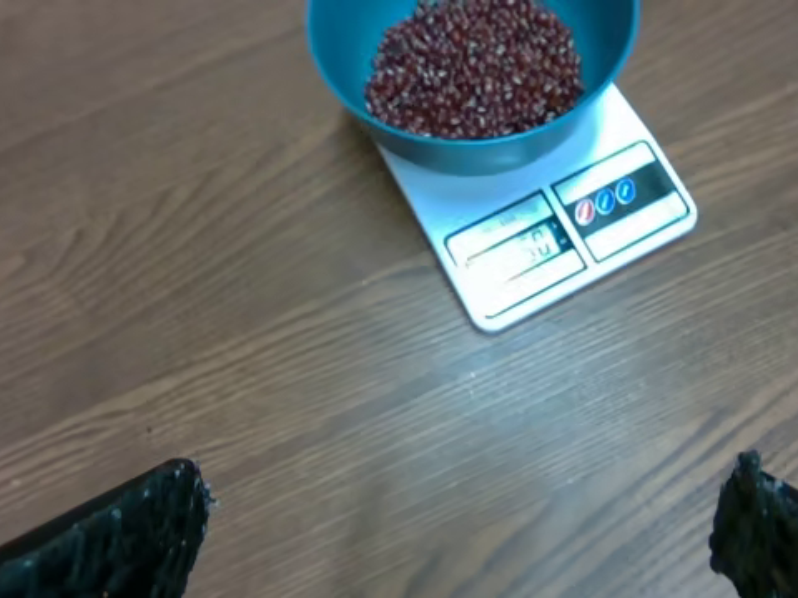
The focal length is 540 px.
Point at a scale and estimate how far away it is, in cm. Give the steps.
Pixel: (536, 226)
Opposite edges: (432, 243), (647, 131)
Apparent size = sqrt((647 - 432)^2 + (243 - 131)^2) = 242 px
True size: about 15.1 cm
Distance = focal length * true size / apparent size = 540 * 15.1 / 242 = 33.7 cm
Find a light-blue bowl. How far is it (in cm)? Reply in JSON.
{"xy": [354, 47], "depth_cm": 31.5}
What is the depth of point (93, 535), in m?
0.07
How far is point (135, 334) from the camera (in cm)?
33.5
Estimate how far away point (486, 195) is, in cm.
32.6
